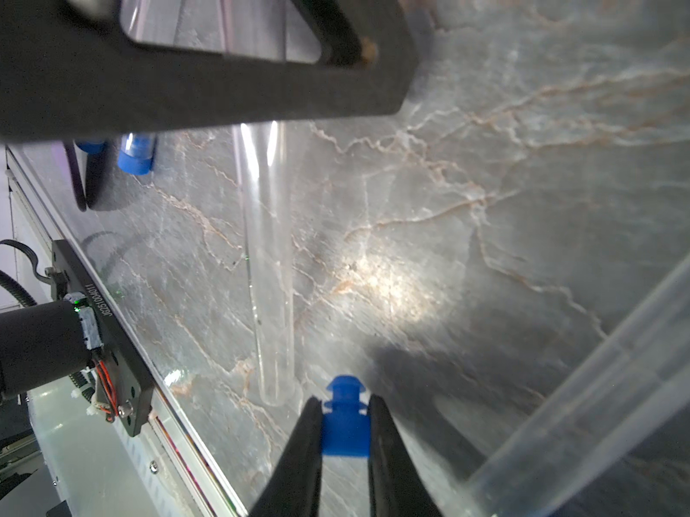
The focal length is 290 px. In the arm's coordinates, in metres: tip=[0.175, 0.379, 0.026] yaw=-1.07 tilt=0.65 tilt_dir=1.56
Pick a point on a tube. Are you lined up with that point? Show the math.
Tube: at (683, 336)
Spot straight below the gripper: (368, 389)
Error right in the image: about 0.075 m
Error up in the image: about 0.040 m
Image right, in the arm's axes = (cos(yaw), sin(yaw)) = (cos(-1.07), sin(-1.07)) = (0.480, -0.877)
Image up, in the arm's axes = (-sin(yaw), cos(yaw)) = (0.877, 0.480)
Move = error right * image right + error up * image up = 0.075 * (0.480, -0.877) + 0.040 * (0.877, 0.480) = (0.071, -0.047) m
Target = tip + move = (0.175, 0.379) + (0.071, -0.047) = (0.246, 0.332) m
Distance to move = sqrt(0.071^2 + (-0.047)^2) = 0.085 m
Lined up (within 0.02 m)? 0.085 >= 0.02, so no
